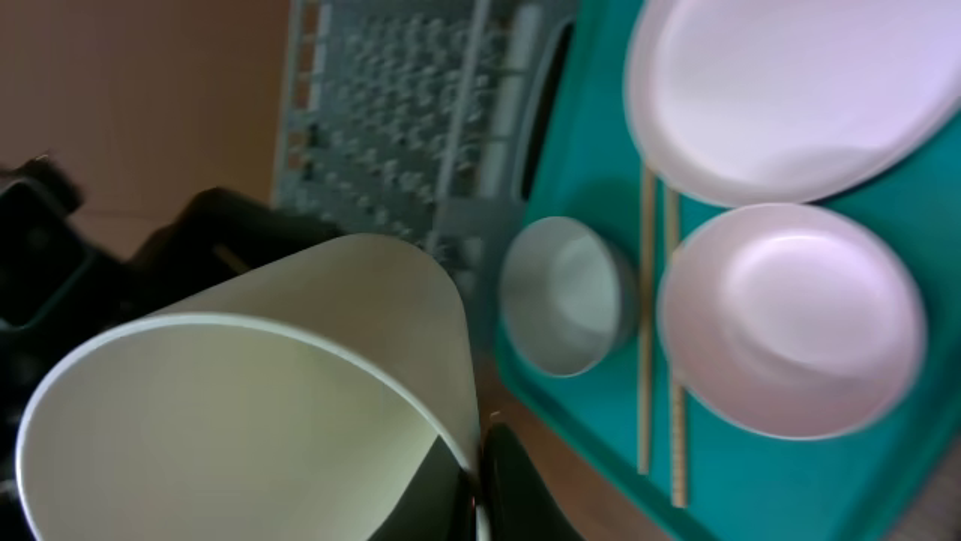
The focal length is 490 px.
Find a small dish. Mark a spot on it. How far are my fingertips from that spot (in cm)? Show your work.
Where the fingertips would meet: pixel (475, 447), depth ≈ 9.5 cm
Small dish: pixel (792, 313), depth ≈ 26.6 cm
Forward = object depth - fingertip depth = 26.6 - 9.5 = 17.1 cm
Right of the fingertips ≈ 17.4 cm
Down from the fingertips ≈ -1.0 cm
Distance = √(forward² + right² + down²) = √(17.1² + 17.4² + (-1.0)²) = 24.4 cm
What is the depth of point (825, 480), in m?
0.268
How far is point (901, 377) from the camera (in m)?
0.216
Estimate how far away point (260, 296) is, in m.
0.076
